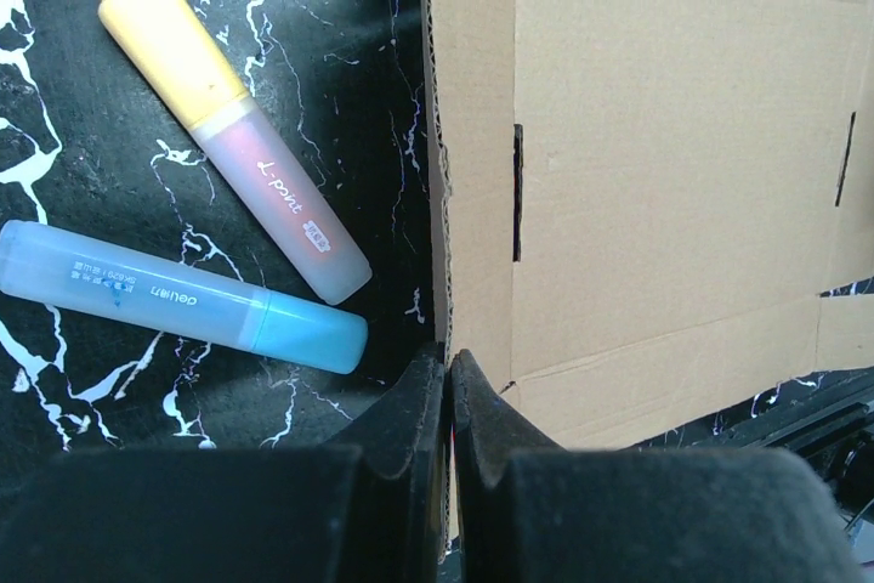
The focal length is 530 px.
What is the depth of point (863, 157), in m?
0.359
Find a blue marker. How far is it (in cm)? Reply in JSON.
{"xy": [55, 267], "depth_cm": 15.7}
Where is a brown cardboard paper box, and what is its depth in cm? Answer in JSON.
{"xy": [738, 185], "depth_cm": 30.3}
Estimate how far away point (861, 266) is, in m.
0.385
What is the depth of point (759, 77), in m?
0.292
